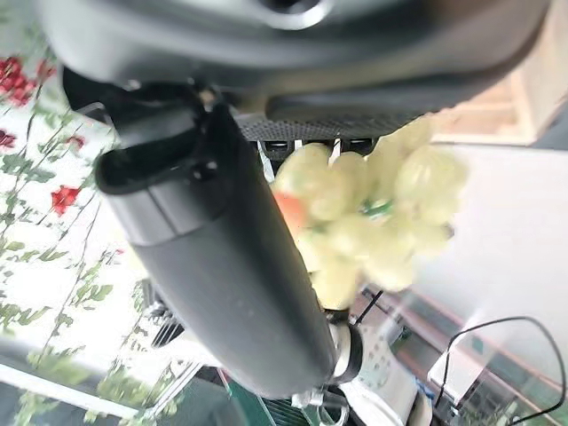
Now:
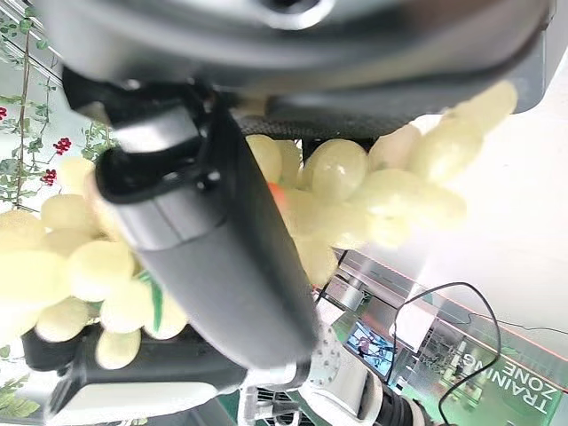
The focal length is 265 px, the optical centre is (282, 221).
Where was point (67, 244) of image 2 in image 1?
hidden
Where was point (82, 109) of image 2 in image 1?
on the gripper
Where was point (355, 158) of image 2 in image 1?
moved
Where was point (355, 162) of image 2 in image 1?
moved
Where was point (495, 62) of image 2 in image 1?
on the gripper
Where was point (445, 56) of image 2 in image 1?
on the gripper
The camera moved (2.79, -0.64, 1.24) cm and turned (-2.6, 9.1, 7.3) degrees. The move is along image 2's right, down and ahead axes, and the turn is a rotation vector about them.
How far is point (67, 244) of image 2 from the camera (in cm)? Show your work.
Same point in image 1: hidden, so can't triangulate
Estimated depth ≈ 10.9 cm
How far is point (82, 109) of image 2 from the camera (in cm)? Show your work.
Same point in image 1: it moves with the camera, so can't triangulate
Estimated depth ≈ 5.2 cm
